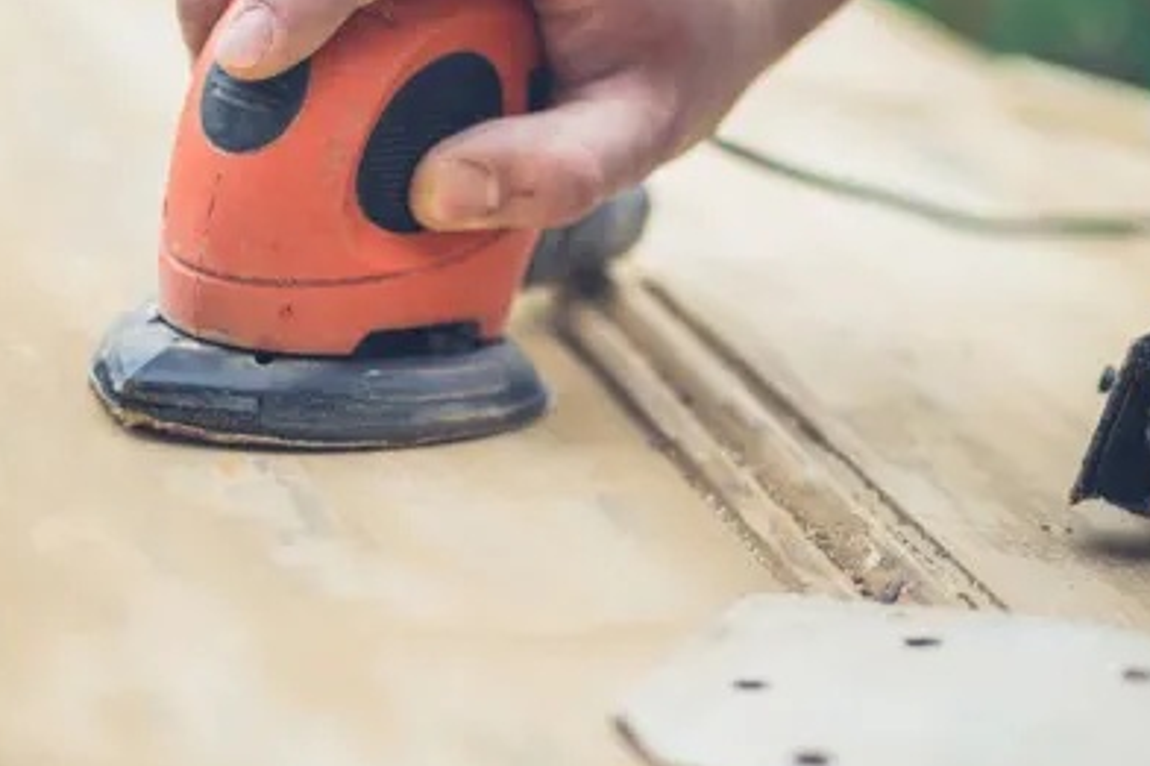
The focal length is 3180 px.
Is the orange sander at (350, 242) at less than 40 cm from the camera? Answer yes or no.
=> No
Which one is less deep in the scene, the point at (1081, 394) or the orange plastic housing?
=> orange plastic housing
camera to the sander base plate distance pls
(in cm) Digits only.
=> 66.7
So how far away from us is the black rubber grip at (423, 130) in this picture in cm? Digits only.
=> 66.7
